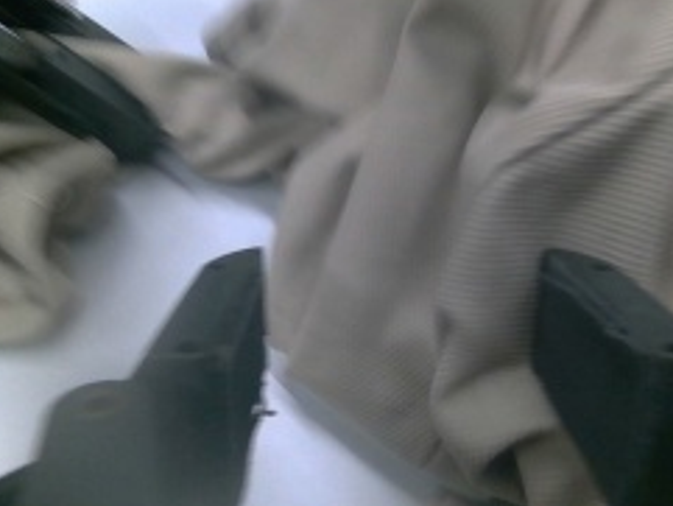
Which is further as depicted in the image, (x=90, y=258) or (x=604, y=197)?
(x=90, y=258)

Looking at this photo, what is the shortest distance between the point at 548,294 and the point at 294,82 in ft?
0.334

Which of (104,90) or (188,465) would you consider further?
(104,90)

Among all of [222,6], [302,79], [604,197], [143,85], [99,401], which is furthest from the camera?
[222,6]

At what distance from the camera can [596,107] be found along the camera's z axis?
86 millimetres

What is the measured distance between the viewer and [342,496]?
0.434ft

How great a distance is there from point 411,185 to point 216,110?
4.14 inches

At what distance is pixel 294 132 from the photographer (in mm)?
179

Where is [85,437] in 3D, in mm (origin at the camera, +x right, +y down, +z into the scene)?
(-25, 19, 62)

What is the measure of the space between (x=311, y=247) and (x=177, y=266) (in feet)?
0.184

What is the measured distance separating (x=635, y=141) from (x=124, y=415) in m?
0.077

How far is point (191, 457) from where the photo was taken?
0.074 meters

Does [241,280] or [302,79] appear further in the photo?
[302,79]

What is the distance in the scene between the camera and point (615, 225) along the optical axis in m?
0.090

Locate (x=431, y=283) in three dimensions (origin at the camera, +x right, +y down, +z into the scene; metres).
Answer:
(0.016, 0.005, 0.105)

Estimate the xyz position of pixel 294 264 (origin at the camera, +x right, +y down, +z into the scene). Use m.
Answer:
(-0.009, 0.002, 0.131)

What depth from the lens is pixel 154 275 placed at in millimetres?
169

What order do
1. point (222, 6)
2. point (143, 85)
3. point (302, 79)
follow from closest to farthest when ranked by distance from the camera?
point (302, 79) → point (143, 85) → point (222, 6)

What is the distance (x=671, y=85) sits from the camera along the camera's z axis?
0.085 meters

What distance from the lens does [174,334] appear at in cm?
7.7

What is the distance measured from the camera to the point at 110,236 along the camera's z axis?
0.178 m

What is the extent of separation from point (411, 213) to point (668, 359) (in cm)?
4.8

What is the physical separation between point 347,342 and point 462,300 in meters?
0.028
